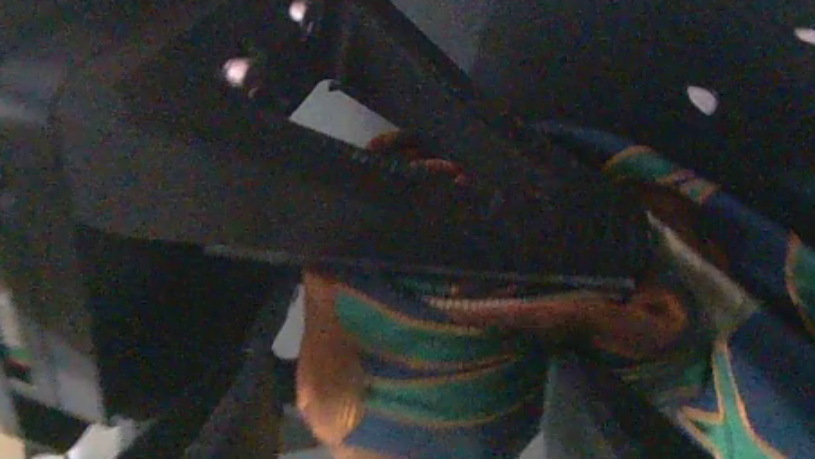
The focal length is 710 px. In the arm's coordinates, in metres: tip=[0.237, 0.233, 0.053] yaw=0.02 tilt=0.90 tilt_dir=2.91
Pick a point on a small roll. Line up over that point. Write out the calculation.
Small roll: pixel (436, 391)
Going straight down, the gripper lands at: (617, 286)
Gap right in the image ≈ 0.000 m
Gap up in the image ≈ -0.003 m
Image right, in the arm's axes = (cos(yaw), sin(yaw)) = (cos(0.02), sin(0.02)) = (1.000, 0.020)
Image up, in the arm's axes = (-sin(yaw), cos(yaw)) = (-0.020, 1.000)
Move = gap right × image right + gap up × image up = 0.000 × (1.000, 0.020) + (-0.003) × (-0.020, 1.000) = (0.000, -0.003) m
Target = tip + move = (0.237, 0.233) + (0.000, -0.003) = (0.237, 0.230) m
Distance to move = √(0.000² + (-0.003)²) = 0.003 m
Lined up before moving (within 0.02 m)? 0.003 < 0.02, so yes
